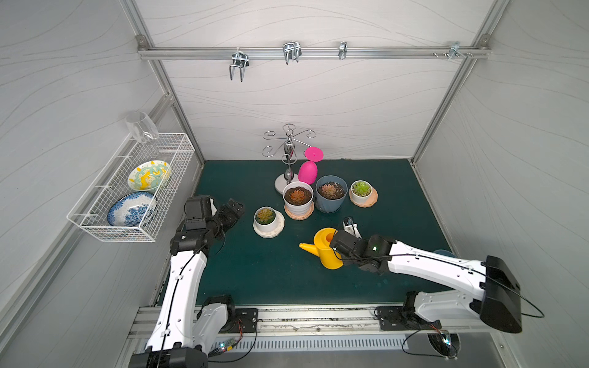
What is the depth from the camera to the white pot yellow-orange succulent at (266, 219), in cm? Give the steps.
Real size ≈ 9.8 cm
Edges: (254, 219), (277, 219)
Size in pixels = 277 - 254 = 23 px
Focal length ≈ 220 px
Depth = focal length * real size / size in pixels = 220 * 9.8 / 23 = 93.7 cm
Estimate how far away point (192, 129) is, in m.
1.102
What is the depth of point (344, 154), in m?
1.247
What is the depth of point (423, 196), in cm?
110.9
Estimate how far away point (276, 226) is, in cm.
97.5
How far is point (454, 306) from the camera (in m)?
0.529
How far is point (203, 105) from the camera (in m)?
1.005
